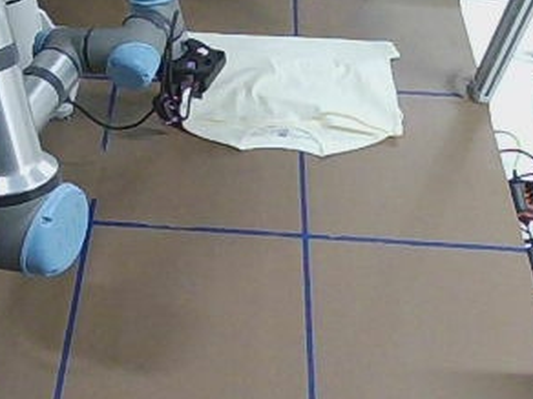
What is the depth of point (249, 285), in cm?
117.5
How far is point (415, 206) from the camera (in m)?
1.279
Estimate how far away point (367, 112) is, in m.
1.406
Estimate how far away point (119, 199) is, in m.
1.284
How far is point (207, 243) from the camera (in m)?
1.226
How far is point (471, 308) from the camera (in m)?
1.151
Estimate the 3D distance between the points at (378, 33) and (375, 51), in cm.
9.9
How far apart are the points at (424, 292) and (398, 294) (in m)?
0.046
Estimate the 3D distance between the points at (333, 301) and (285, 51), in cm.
63.2
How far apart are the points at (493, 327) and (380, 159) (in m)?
0.398
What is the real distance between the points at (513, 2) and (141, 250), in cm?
83.3
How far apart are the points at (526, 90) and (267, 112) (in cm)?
69.0
